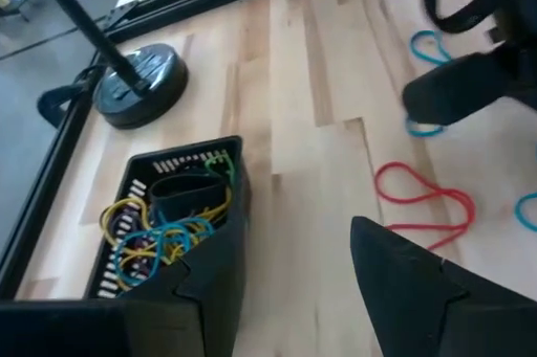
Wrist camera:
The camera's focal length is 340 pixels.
aligned with the small black ribbed bin at (x=167, y=226) within 5 centimetres?
Answer:
No.
Give the along-axis distance from the fingertip plane to the small black ribbed bin at (x=167, y=226). Spell it out.
Answer:
Twelve centimetres.
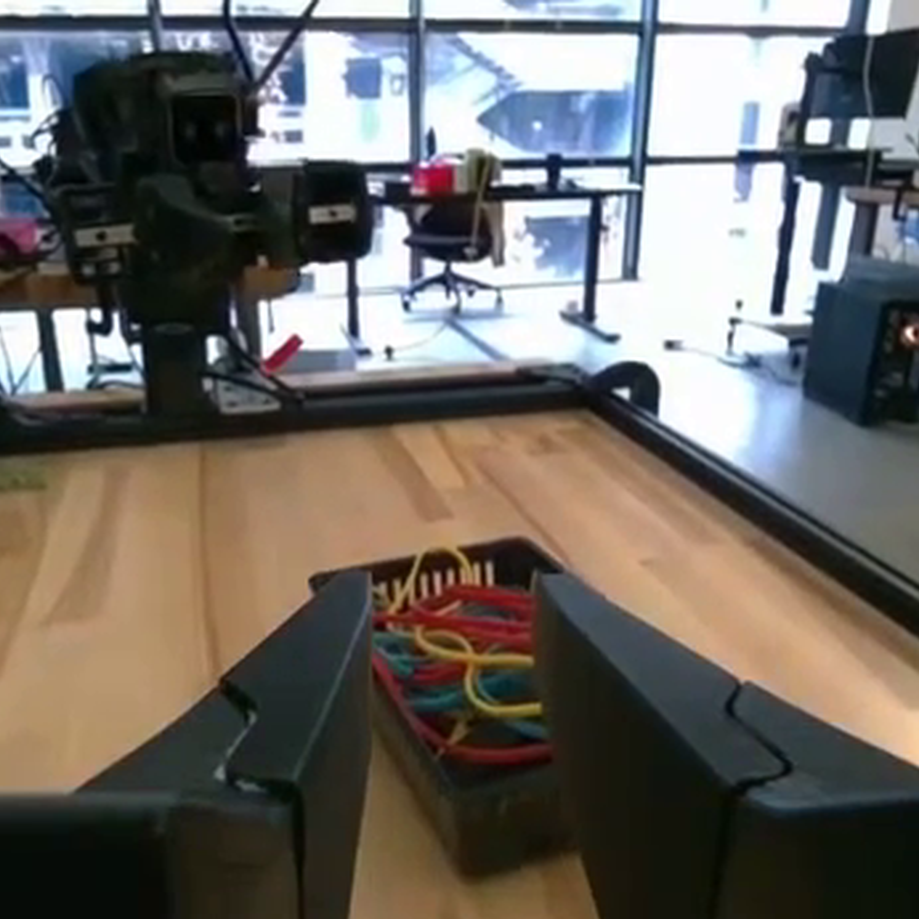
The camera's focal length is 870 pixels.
Give the along-axis distance from the fingertip plane to the bin at (x=460, y=800). Spell it out.
Answer:
Thirteen centimetres.
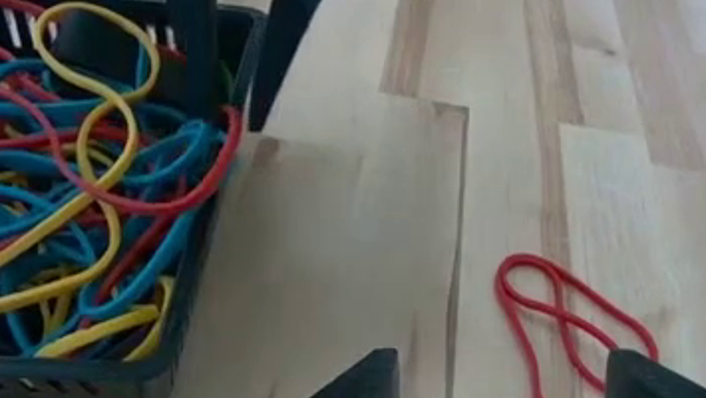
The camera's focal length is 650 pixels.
Give the along-axis distance from the fingertip plane to the bin at (x=6, y=199). Spell it out.
Answer:
Six centimetres.
